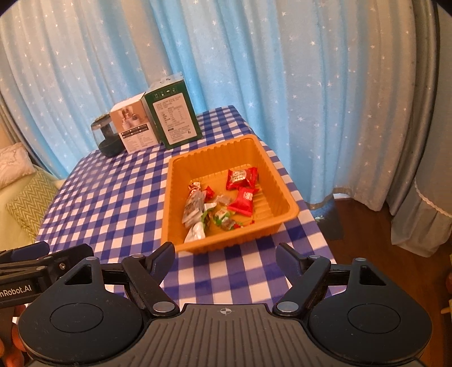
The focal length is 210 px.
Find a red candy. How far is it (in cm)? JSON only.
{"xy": [242, 177], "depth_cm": 43.0}
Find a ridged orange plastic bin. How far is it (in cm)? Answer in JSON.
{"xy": [208, 165], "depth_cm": 49.7}
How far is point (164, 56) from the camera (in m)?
0.692
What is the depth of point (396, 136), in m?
0.758
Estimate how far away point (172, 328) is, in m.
0.047
